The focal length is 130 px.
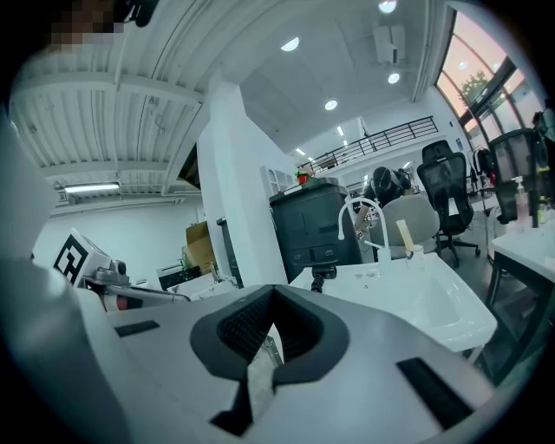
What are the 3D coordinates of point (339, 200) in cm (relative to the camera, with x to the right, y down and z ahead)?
(40.9, -12.7, 81.7)

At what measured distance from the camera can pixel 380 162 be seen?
14.338 feet

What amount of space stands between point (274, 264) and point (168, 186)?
11.403 feet

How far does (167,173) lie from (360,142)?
711.0 centimetres

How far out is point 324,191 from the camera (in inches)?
32.30

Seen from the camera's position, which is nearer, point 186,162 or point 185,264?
point 185,264

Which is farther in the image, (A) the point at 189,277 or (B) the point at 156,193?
(B) the point at 156,193

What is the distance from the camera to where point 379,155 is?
4.316 m

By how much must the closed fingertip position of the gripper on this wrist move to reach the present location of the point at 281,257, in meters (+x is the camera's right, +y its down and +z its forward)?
(0.034, 0.227, 0.835)

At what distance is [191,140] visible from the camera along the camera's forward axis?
5.438ft

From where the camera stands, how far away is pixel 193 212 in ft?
13.043

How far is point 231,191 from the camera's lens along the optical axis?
81.9 centimetres

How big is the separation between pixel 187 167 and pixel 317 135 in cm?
515.2

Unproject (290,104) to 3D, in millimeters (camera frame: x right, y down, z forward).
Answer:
(443, -4155, 3808)

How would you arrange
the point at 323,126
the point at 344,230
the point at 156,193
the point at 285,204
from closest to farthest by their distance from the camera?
the point at 344,230 < the point at 285,204 < the point at 156,193 < the point at 323,126

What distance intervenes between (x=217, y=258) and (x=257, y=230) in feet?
3.527

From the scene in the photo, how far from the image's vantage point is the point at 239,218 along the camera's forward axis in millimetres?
800

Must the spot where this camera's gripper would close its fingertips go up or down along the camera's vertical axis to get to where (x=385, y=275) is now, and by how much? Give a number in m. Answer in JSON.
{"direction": "down", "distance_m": 0.193}

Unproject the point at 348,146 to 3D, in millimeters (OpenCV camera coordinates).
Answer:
(3194, -3315, 5090)

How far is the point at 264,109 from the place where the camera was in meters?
3.891

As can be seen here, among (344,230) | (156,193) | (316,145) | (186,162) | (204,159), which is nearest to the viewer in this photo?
(344,230)

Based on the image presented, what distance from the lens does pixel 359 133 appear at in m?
4.653

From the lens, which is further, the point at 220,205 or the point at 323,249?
the point at 220,205

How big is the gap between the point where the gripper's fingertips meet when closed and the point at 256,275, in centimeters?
73.6

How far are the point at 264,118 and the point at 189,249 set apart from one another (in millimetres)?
5152

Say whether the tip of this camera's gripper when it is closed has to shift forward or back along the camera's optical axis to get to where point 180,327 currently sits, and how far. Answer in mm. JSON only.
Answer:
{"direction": "back", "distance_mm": 66}

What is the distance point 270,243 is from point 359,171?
232.22 inches
